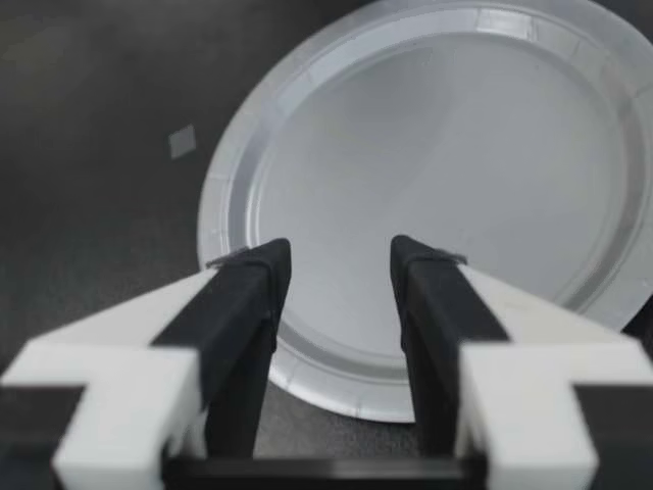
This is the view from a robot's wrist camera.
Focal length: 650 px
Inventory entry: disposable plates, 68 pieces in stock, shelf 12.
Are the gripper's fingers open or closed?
The fingers are open, with a gap between them.
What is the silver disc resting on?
The silver disc is resting on a dark surface.
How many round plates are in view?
Just one.
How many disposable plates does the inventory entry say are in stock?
The entry says there are 68 pieces in stock.
How far is the spot at pixel (337, 262) to the plate at (459, 153)? I need it in centimeters. Answer in JSON.
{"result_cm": 8.7}
